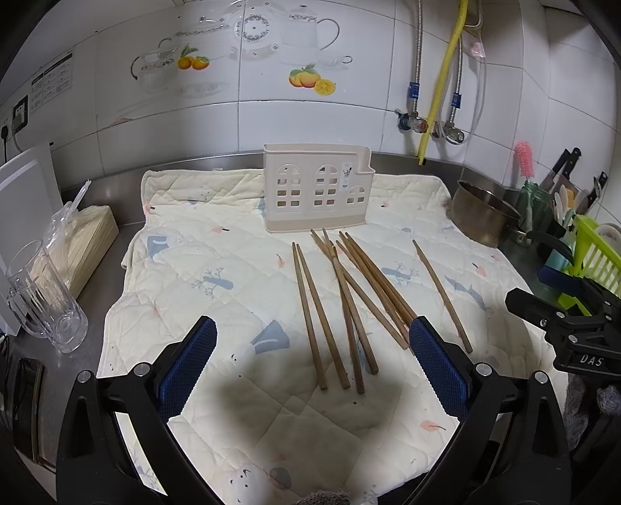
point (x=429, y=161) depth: 55.4 centimeters
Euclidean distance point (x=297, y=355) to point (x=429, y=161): 57.8 centimeters
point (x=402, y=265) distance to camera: 35.8 centimeters
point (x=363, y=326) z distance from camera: 26.1 centimeters
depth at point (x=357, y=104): 44.9 centimeters
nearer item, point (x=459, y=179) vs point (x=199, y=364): Point (x=199, y=364)
